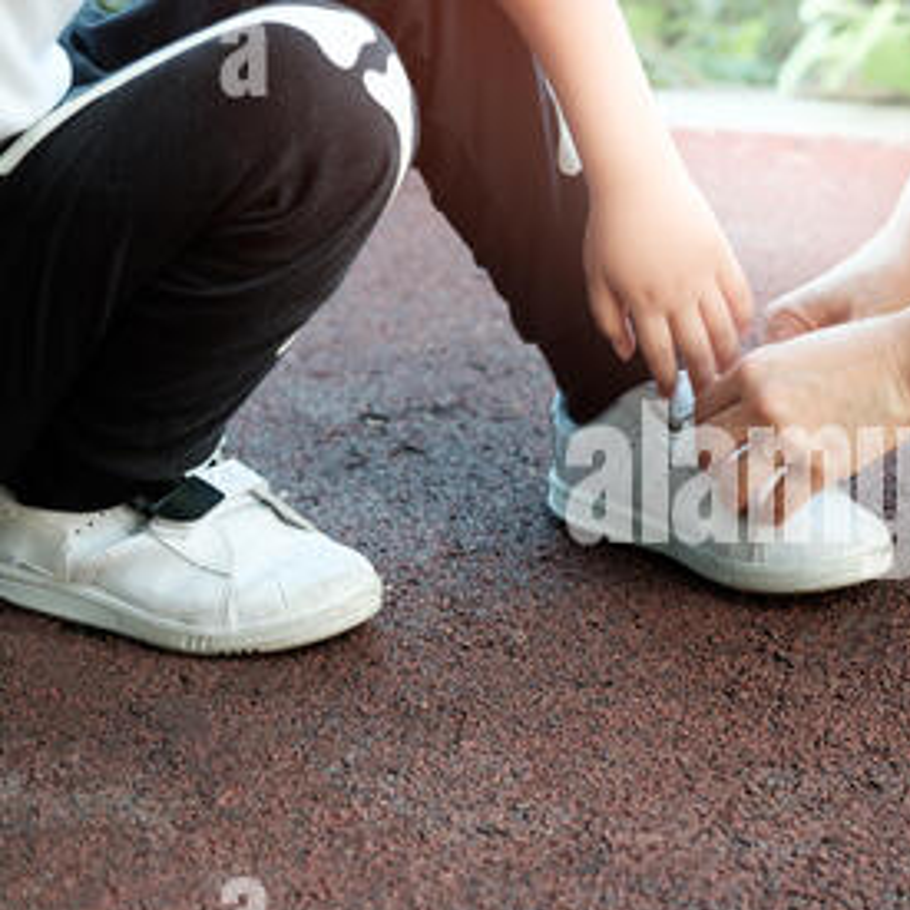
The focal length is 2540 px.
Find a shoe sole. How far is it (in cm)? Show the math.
Position in the image: (732, 570)
Edges: (550, 511), (881, 577)
Span in pixels = √((881 - 550)² + (577 - 511)²) = 338 px
Real span ≈ 18.5 cm
Depth = focal length · real span / span in pixels = 2540 · 18.5 / 338 = 139.0 cm
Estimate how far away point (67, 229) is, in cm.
126.0
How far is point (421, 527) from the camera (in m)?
1.478
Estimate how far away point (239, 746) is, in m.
1.262
